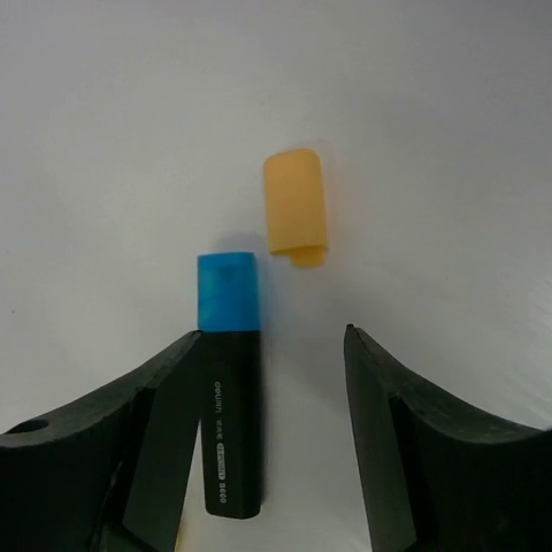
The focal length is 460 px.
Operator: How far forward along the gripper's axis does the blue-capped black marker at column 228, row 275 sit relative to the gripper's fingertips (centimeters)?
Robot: 3.6 cm
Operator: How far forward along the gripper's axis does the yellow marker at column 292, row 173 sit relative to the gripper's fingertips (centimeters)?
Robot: 6.0 cm
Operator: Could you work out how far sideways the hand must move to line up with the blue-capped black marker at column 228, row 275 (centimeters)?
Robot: left: 1.9 cm
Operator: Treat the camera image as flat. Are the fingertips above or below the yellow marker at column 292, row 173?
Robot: below
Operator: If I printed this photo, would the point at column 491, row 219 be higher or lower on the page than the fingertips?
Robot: higher
